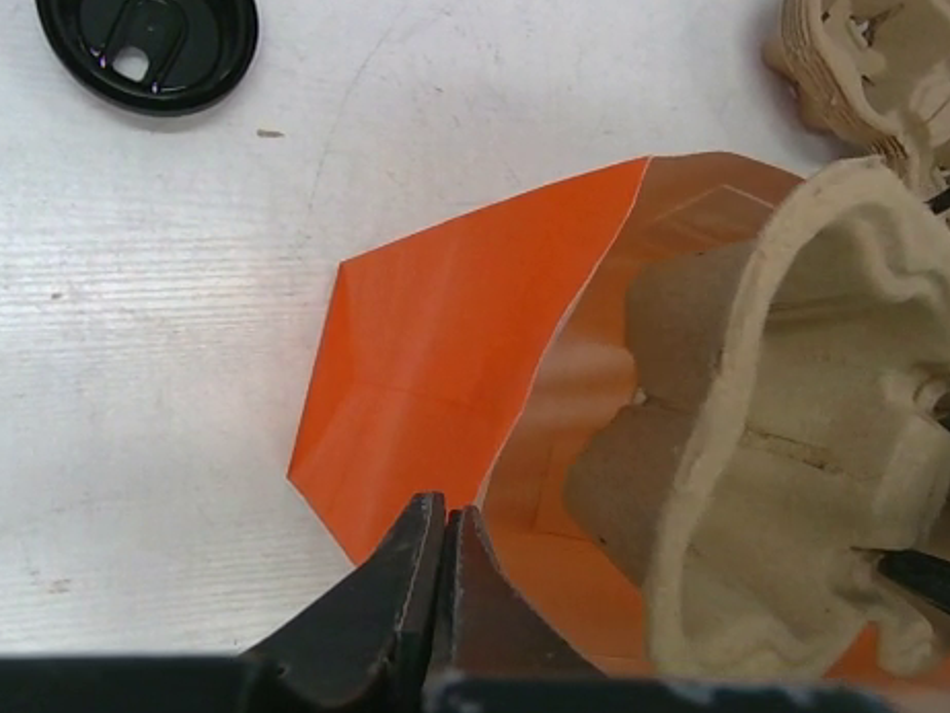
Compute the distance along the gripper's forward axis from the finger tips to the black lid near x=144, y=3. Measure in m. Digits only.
0.288
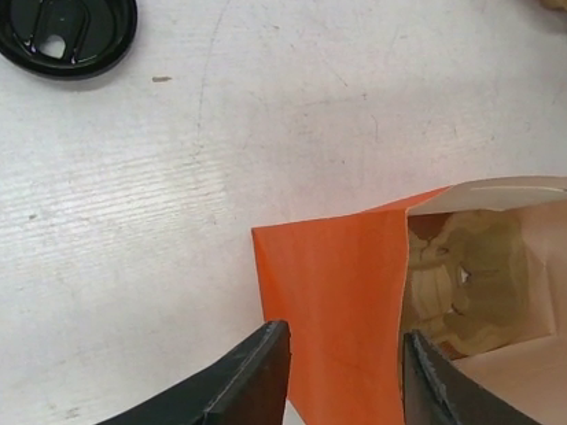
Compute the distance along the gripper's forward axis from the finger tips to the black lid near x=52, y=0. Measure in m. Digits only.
0.263
